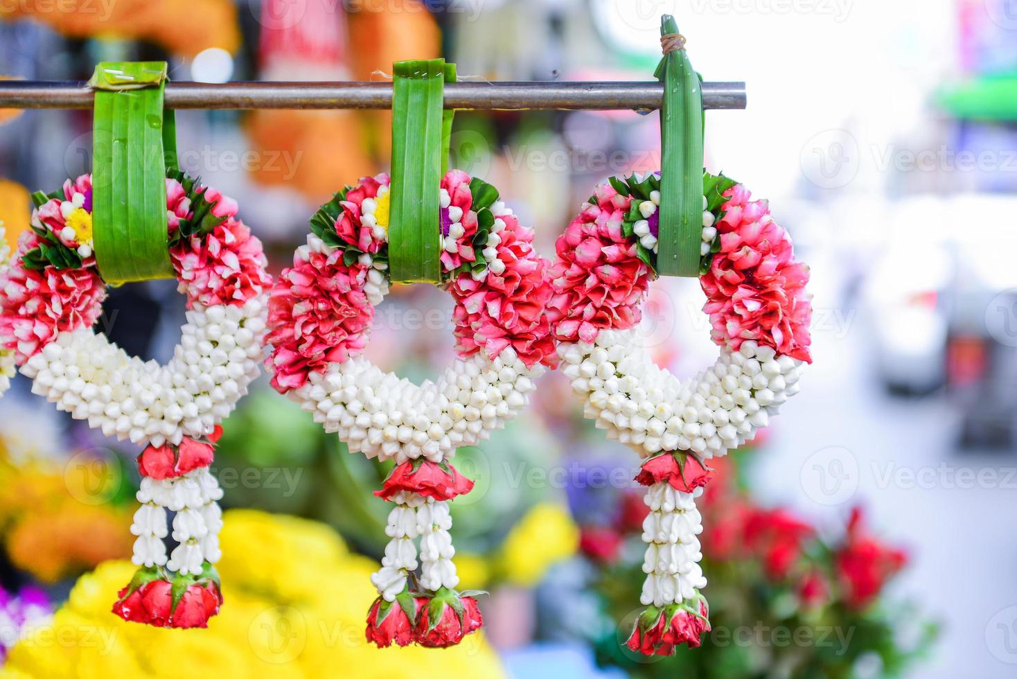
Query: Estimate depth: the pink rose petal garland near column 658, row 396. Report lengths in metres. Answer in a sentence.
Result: The estimated depth of the pink rose petal garland near column 658, row 396 from the camera is 0.565 m.
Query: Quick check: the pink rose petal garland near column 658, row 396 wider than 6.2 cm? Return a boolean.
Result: true
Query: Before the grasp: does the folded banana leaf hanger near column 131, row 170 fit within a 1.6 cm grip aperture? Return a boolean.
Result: false
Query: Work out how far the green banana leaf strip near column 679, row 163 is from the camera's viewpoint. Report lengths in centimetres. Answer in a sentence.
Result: The green banana leaf strip near column 679, row 163 lies at roughly 54.7 cm from the camera.
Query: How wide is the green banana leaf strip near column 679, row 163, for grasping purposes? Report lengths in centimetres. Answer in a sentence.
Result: In reality, the green banana leaf strip near column 679, row 163 is 1.7 cm wide.
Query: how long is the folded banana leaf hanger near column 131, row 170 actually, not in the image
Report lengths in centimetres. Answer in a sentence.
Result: Physically, the folded banana leaf hanger near column 131, row 170 is about 9.6 cm in length.
